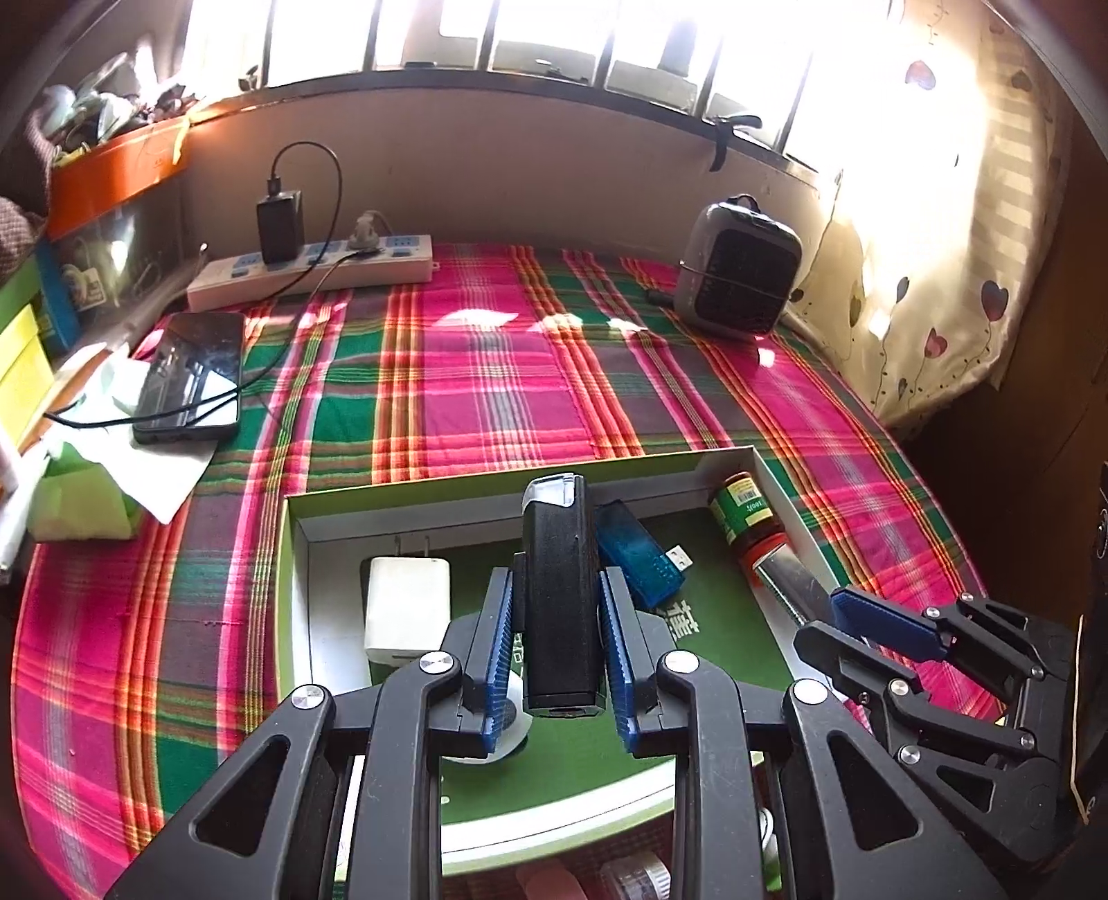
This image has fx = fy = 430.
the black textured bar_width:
23 mm
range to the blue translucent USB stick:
191 mm
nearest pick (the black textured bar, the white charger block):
the black textured bar
